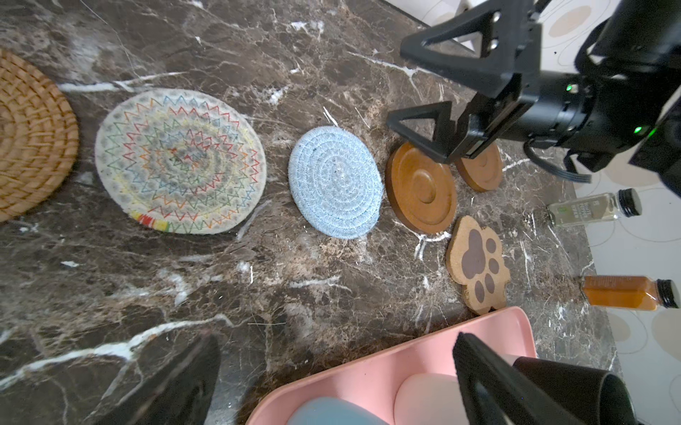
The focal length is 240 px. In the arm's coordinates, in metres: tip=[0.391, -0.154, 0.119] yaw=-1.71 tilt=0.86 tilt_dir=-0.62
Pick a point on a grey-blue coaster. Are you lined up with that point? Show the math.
Grey-blue coaster: pixel (334, 177)
Going straight down, the gripper lands at: (269, 318)
Gap right in the image: about 0.052 m
Gap up in the image: about 0.117 m
Image right, in the arm's axes = (cos(yaw), sin(yaw)) = (cos(-1.71), sin(-1.71)) = (-0.139, -0.990)
Image up, in the arm's axes = (-sin(yaw), cos(yaw)) = (0.990, -0.139)
Move = gap right * image right + gap up * image up = 0.052 * (-0.139, -0.990) + 0.117 * (0.990, -0.139) = (0.109, -0.068) m
New position = tip + move = (0.391, -0.154) + (0.109, -0.068) = (0.500, -0.222) m
Length of the move = sqrt(0.109^2 + (-0.068)^2) = 0.128 m
Lined up (within 0.02 m)? 0.128 >= 0.02, so no
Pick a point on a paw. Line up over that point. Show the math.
Paw: pixel (476, 266)
Going straight down, the gripper lands at: (269, 318)
Gap right in the image: about 0.263 m
Gap up in the image: about 0.043 m
Image right, in the arm's axes = (cos(yaw), sin(yaw)) = (cos(-1.71), sin(-1.71)) = (-0.139, -0.990)
Image up, in the arm's axes = (-sin(yaw), cos(yaw)) = (0.990, -0.139)
Move = gap right * image right + gap up * image up = 0.263 * (-0.139, -0.990) + 0.043 * (0.990, -0.139) = (0.006, -0.266) m
New position = tip + move = (0.391, -0.154) + (0.006, -0.266) = (0.397, -0.420) m
Length of the move = sqrt(0.006^2 + (-0.266)^2) = 0.266 m
Lined up before moving (within 0.02 m)? 0.266 >= 0.02, so no
